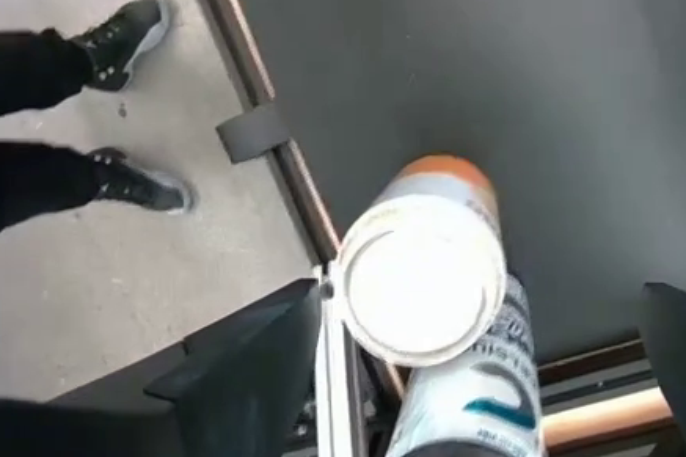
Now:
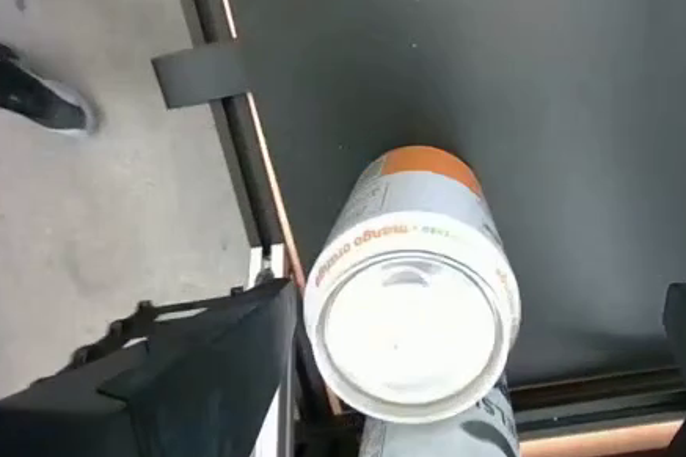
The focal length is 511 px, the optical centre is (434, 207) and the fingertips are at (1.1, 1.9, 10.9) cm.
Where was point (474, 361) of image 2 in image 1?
[469, 314]
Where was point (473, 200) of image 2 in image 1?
[466, 186]
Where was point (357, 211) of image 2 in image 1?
[371, 208]
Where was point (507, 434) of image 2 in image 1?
[518, 373]
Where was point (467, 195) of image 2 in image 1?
[458, 182]
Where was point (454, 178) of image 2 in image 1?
[455, 175]
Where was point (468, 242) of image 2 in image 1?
[451, 214]
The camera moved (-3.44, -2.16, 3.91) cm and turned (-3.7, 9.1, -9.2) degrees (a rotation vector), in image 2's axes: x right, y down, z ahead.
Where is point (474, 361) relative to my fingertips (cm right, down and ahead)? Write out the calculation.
Same point in image 1: (469, 314)
Lens distortion: small
Corrected for the turn = (469, 314) rotated by (3.7, -9.1, 9.2) degrees = (373, 278)
Shift in x = 373 - 474 = -101 px
Pixels from centre = 373 - 434 = -61 px
Depth = (focal length × move right - pixels from centre × move ahead) / shift = (511 × (-3.44) - (-61) × 3.91) / (-101) = (-1757.84 - (-238.51)) / (-101) = -1519.33 / (-101) = 15.0 cm
Right of the camera = (x - centre x) × depth / focal length = (474 - 434) × 15.0 / 511 = 1.2 cm
Down from the camera = (y - centre y) × depth / focal length = (361 - 207) × 15.0 / 511 = 4.5 cm
Offset = (right, down, depth) - fingertips = (1.2, 4.5, 15.0) - (1.1, 1.9, 10.9) = (0.1, 2.6, 4.1) cm
Between the fingers? no
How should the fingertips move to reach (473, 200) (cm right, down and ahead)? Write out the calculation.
Same point in image 1: (466, 186)
Lens distortion: small
Corrected for the turn = (466, 186) rotated by (3.7, -9.1, 9.2) degrees = (391, 152)
Shift in x = 391 - 473 = -82 px
Pixels from centre = 391 - 434 = -43 px
Depth = (focal length × move right - pixels from centre × move ahead) / shift = (511 × (-3.44) - (-43) × 3.91) / (-82) = (-1757.84 - (-168.13)) / (-82) = -1589.71 / (-82) = 19.4 cm
Right of the camera = (x - centre x) × depth / focal length = (473 - 434) × 19.4 / 511 = 1.5 cm
Down from the camera = (y - centre y) × depth / focal length = (200 - 207) × 19.4 / 511 = -0.3 cm
Offset = (right, down, depth) - fingertips = (1.5, -0.3, 19.4) - (1.1, 1.9, 10.9) = (0.4, -2.2, 8.5) cm
Between the fingers? no
